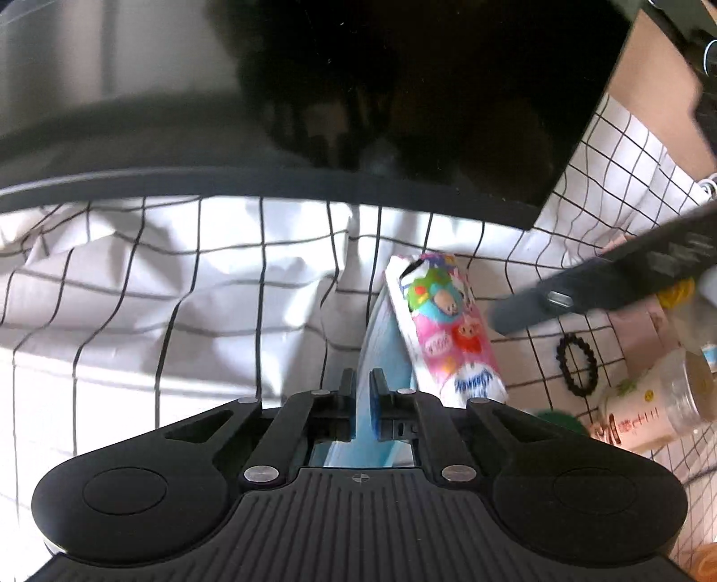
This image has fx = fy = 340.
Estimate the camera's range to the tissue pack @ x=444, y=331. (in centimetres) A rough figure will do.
19 centimetres
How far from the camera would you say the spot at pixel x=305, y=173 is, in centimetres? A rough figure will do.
14 centimetres
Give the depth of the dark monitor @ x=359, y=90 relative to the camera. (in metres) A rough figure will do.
0.12 metres
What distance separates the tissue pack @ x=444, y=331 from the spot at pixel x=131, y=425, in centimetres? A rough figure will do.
17 centimetres
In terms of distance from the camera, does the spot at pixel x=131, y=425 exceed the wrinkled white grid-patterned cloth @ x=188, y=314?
nope
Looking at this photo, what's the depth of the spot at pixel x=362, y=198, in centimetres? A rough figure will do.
16 centimetres
